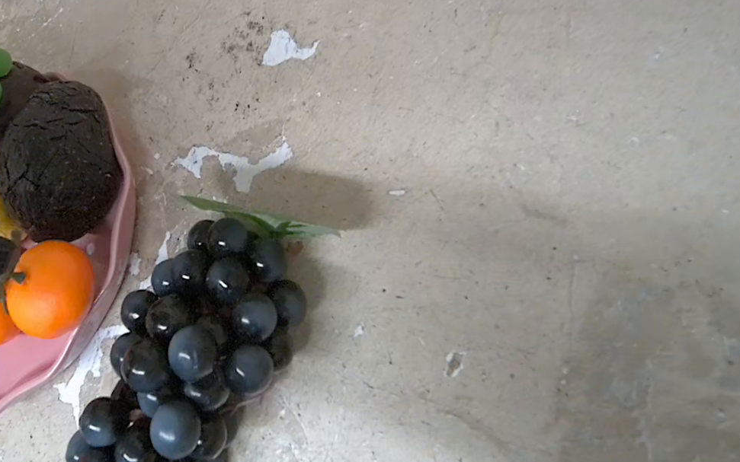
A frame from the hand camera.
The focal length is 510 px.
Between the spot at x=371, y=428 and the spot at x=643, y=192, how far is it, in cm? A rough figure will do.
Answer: about 13 centimetres
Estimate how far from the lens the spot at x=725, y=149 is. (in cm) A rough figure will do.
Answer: about 22 centimetres
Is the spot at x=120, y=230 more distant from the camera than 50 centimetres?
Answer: no
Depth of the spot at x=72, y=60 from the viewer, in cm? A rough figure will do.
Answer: about 31 centimetres
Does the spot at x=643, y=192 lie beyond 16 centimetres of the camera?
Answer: yes
